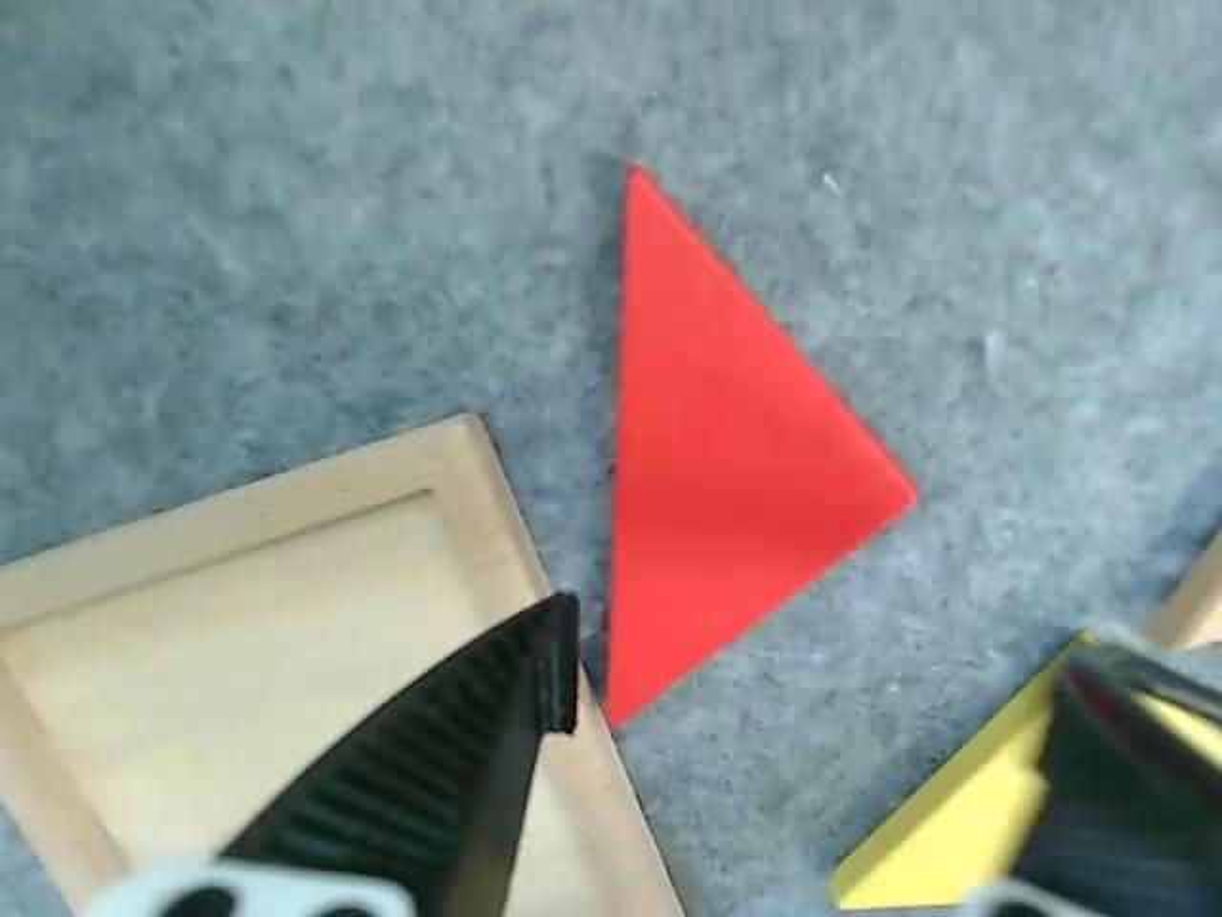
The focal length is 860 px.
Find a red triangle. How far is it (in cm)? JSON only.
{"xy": [753, 478], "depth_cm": 14.3}
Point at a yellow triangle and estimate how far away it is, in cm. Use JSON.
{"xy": [948, 841], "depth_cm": 15.6}
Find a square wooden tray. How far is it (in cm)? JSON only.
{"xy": [193, 648], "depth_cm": 16.9}
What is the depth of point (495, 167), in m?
0.138
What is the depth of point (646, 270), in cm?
13.5
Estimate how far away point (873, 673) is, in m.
0.156
